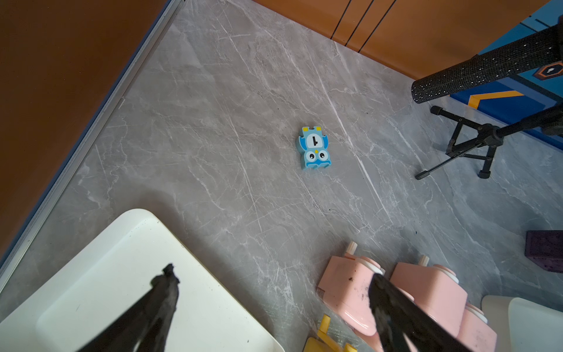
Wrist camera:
- the blue owl block near x=311, y=143 left/right from fingers: 6.2 cm right
- the blue owl block near x=311, y=143 depth (from camera): 34.0 cm
